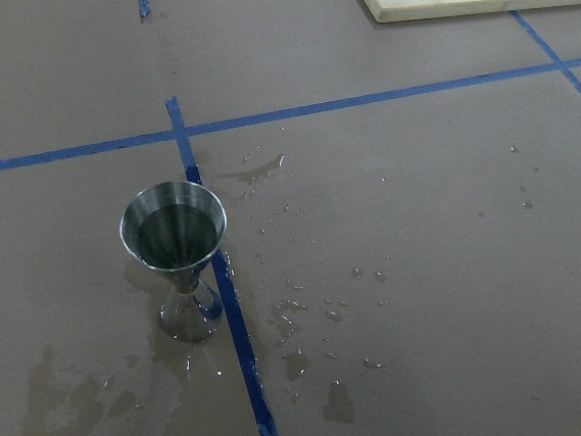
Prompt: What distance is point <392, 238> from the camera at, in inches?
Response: 14.3 inches

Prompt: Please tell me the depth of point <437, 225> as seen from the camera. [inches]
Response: 14.7 inches

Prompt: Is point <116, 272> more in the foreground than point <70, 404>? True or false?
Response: false

